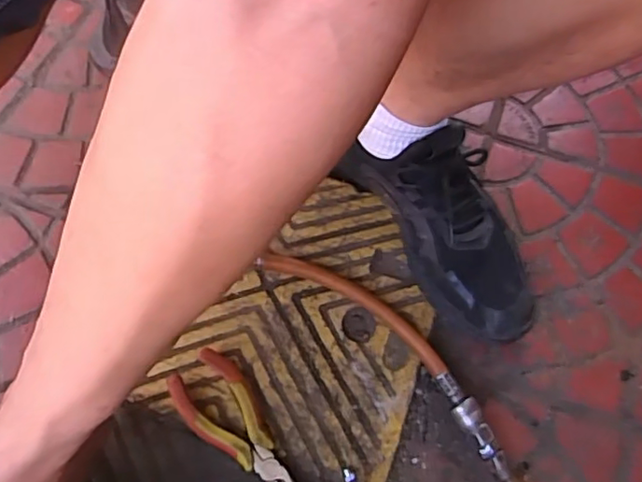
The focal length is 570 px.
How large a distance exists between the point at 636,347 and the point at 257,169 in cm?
46.2

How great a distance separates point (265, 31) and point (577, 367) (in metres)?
0.47

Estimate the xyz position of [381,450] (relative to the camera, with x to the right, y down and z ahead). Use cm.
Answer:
(5.2, 16.7, 49.1)

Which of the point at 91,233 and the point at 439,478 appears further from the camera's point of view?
the point at 439,478

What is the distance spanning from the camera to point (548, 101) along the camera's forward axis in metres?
0.62

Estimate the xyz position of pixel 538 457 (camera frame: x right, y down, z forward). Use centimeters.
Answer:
(18.6, 17.8, 49.3)

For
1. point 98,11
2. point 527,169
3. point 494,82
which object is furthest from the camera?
point 98,11

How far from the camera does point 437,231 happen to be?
483 mm

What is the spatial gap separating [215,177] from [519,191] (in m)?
0.45

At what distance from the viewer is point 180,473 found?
0.48 metres

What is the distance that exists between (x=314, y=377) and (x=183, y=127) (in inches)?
13.17

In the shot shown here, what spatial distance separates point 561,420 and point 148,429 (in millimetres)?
346

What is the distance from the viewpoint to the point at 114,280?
244mm

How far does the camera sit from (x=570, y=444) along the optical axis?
50.0cm

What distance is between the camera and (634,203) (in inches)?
22.68

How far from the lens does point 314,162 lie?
212 mm

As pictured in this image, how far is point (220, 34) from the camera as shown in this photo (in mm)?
193

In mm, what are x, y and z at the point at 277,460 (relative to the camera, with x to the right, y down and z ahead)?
(-30, 164, 471)

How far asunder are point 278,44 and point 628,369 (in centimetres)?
47.7

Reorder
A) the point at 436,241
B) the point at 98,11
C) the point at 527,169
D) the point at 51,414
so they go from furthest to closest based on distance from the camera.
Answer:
the point at 98,11
the point at 527,169
the point at 436,241
the point at 51,414

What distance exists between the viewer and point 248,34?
0.625 ft

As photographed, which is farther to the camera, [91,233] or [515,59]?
[515,59]

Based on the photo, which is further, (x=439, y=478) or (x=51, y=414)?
(x=439, y=478)
